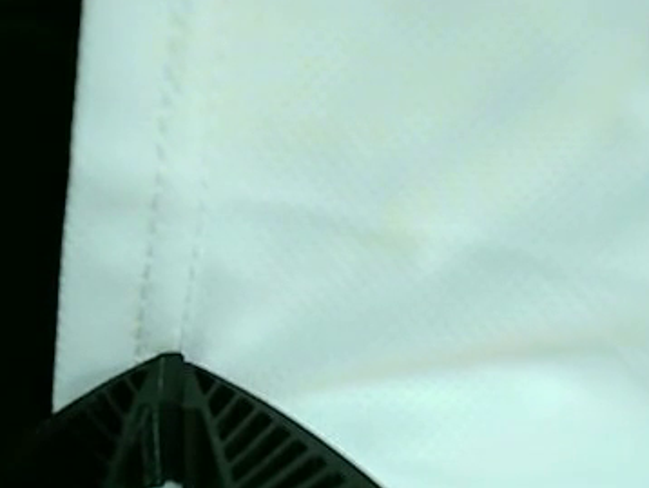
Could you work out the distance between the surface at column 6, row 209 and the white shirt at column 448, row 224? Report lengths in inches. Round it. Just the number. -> 3
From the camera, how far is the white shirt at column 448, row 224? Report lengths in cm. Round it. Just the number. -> 15
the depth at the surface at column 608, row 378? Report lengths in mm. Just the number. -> 166
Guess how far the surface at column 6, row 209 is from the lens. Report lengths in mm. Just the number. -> 136
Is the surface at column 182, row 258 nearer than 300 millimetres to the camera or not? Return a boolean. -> True
